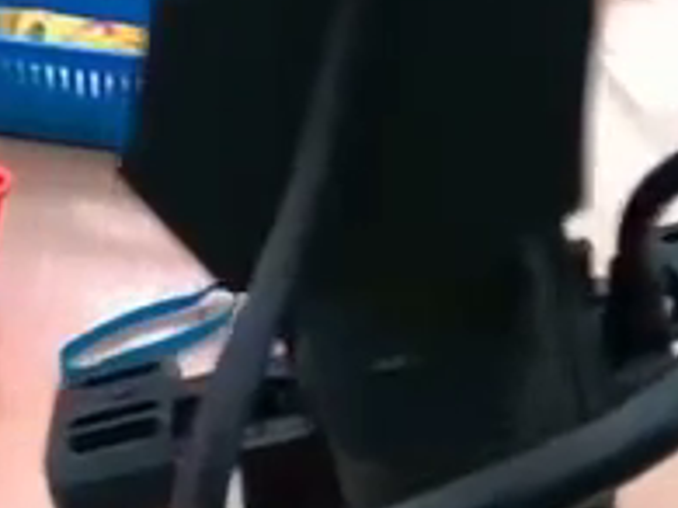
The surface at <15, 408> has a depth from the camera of 15.9 inches.
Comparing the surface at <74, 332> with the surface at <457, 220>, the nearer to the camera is the surface at <457, 220>.
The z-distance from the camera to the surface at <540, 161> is 7.1 inches.
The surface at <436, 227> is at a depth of 7.1 inches.
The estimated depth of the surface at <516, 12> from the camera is 6.8 inches.
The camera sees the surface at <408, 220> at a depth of 7.1 inches.
